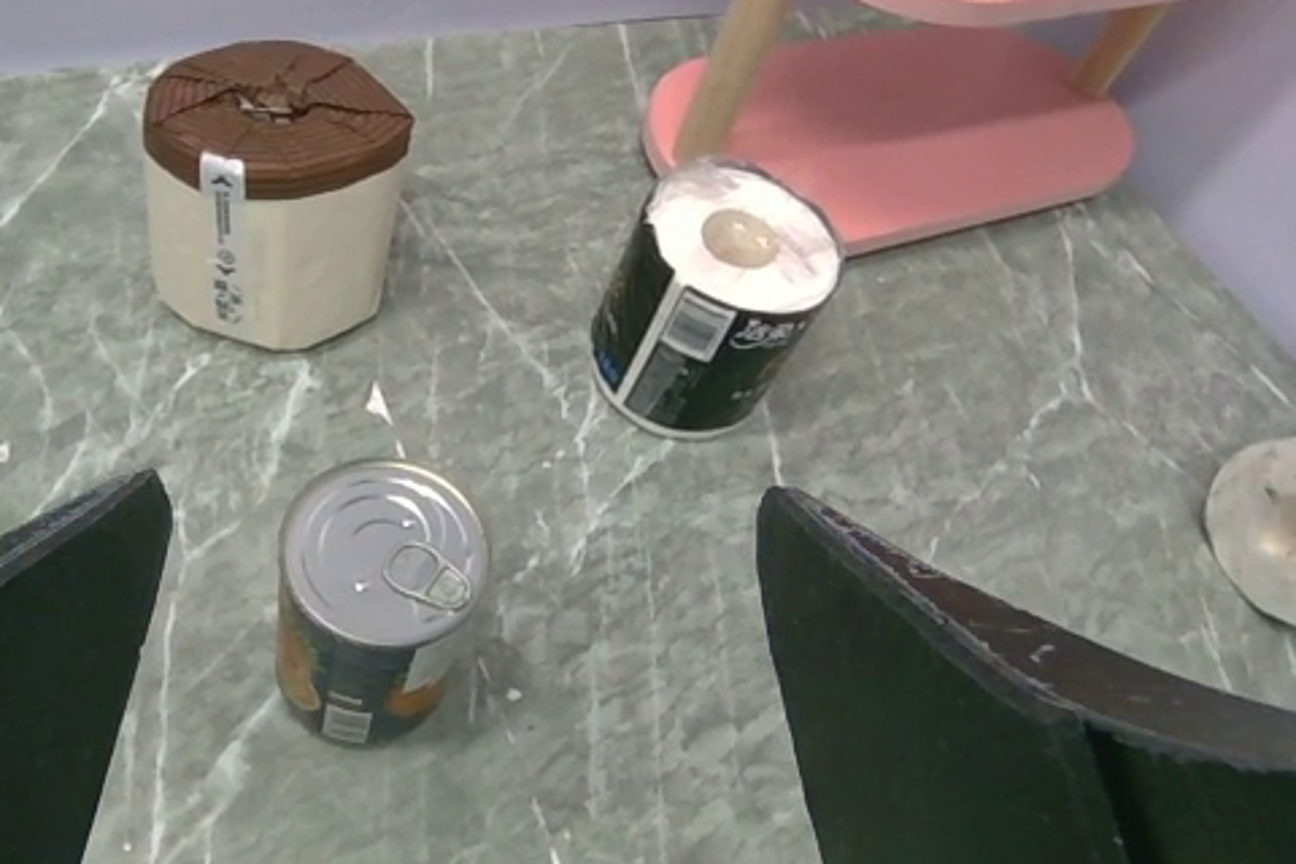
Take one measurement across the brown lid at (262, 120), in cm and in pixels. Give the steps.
Physical size ≈ 12.1 cm
Opposite edges: (144, 120), (411, 120)
Size in the image = 411 - 144 = 267 px
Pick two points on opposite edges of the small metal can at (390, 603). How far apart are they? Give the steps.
Physical size ≈ 6.6 cm
Opposite edges: (279, 599), (473, 607)
Size in the image = √((473 - 279)² + (607 - 599)²) = 194 px
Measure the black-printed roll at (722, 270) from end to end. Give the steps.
Physical size ≈ 14.0 cm
Opposite edges: (626, 415), (781, 184)
Size in the image = √((781 - 626)² + (415 - 184)²) = 278 px
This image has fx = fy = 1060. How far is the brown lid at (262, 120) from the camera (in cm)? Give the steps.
Distance from the camera = focal length × physical size / size in the image = 1060 × 12.1 / 267 = 48.0 cm
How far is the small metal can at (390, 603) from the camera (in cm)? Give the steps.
Distance from the camera = focal length × physical size / size in the image = 1060 × 6.6 / 194 = 36.1 cm
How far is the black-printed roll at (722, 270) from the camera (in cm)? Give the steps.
Distance from the camera = focal length × physical size / size in the image = 1060 × 14.0 / 278 = 53.4 cm
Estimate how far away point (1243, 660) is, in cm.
54.1
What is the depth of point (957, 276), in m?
0.678
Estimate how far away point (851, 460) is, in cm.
57.2
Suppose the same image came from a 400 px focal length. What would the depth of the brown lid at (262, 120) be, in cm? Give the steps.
Distance from the camera = focal length × physical size / size in the image = 400 × 12.1 / 267 = 18.1 cm
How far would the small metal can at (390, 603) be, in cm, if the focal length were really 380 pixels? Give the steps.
Distance from the camera = focal length × physical size / size in the image = 380 × 6.6 / 194 = 12.9 cm
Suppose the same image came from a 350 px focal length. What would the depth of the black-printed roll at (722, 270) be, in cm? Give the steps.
Distance from the camera = focal length × physical size / size in the image = 350 × 14.0 / 278 = 17.6 cm
